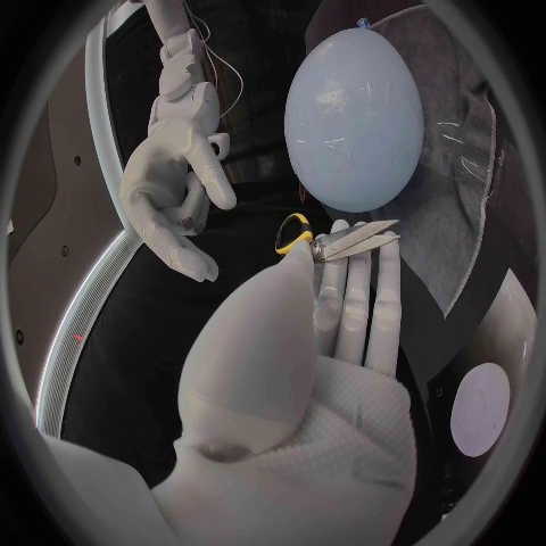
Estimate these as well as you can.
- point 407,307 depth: 17.9 centimeters
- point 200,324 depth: 64.9 centimeters
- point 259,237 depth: 102.4 centimeters
